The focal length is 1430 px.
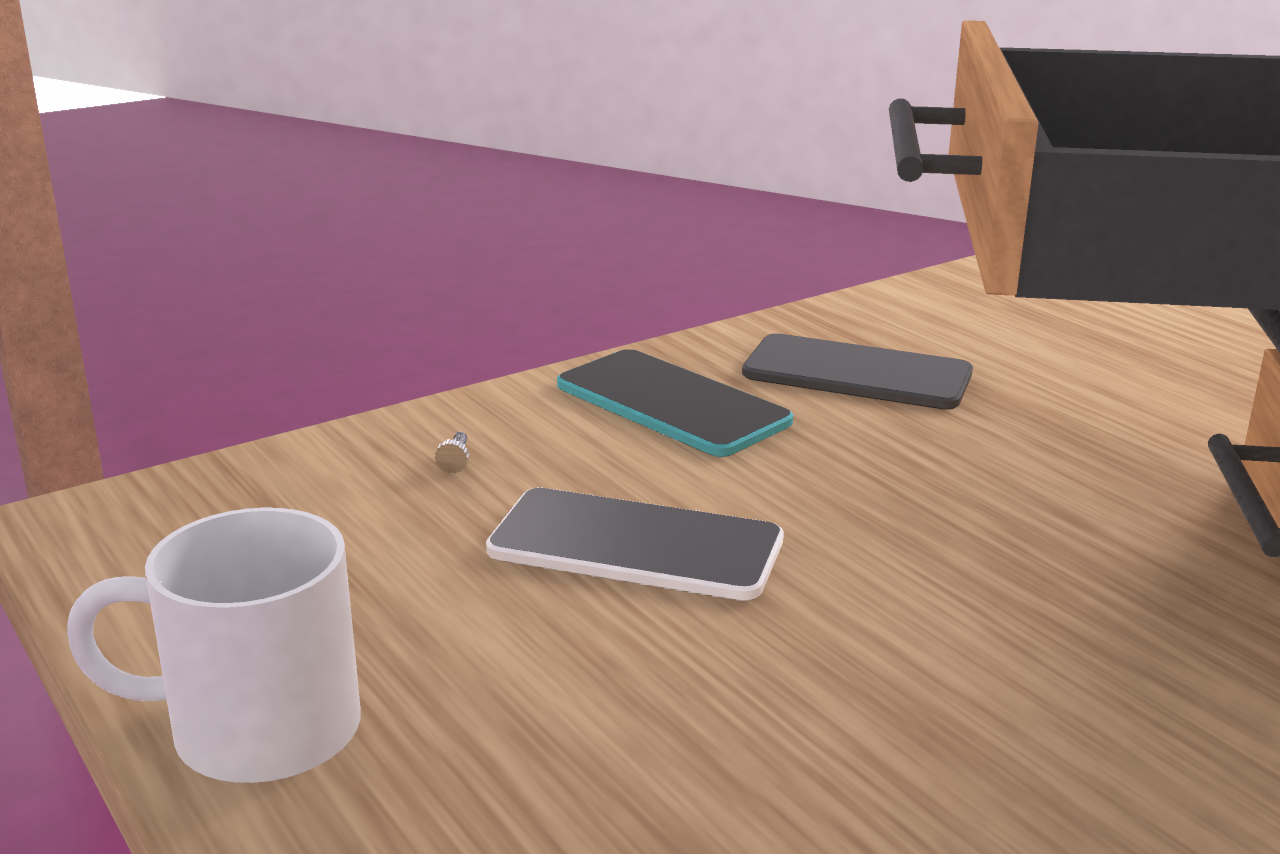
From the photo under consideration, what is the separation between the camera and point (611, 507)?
762 millimetres

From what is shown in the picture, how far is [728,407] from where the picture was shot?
2.875 ft

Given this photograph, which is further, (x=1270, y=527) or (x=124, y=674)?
(x=1270, y=527)

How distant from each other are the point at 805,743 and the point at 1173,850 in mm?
147

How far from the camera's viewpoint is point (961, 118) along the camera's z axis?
67.7cm

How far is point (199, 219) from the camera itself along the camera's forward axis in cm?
368.7

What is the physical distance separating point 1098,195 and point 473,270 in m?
2.88

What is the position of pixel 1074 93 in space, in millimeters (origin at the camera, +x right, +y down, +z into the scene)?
(219, -168, 719)

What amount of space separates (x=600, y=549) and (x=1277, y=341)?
33.4cm

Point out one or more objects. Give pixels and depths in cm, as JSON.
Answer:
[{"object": "mug", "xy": [241, 657], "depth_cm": 54.6}, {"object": "phone", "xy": [859, 370], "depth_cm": 92.9}]

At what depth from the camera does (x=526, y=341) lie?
2957mm

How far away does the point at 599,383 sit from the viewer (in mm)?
908

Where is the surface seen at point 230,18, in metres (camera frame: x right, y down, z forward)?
(-1.335, -1.332, 4.655)

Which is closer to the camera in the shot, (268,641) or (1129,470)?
(268,641)

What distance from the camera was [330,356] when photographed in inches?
113.35

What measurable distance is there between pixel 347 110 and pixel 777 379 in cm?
390.3

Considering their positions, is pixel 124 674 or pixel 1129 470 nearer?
pixel 124 674

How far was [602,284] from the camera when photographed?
128.66 inches
